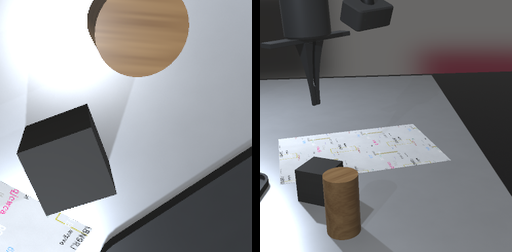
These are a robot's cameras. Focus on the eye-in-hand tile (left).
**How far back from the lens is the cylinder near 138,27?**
Approx. 17.3 centimeters

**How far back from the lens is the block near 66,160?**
Approx. 22.2 centimeters

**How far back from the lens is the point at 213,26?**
Approx. 25.9 centimeters

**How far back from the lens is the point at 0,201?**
Approx. 28.2 centimeters

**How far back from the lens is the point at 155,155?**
Approx. 28.8 centimeters

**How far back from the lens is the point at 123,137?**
Approx. 27.8 centimeters

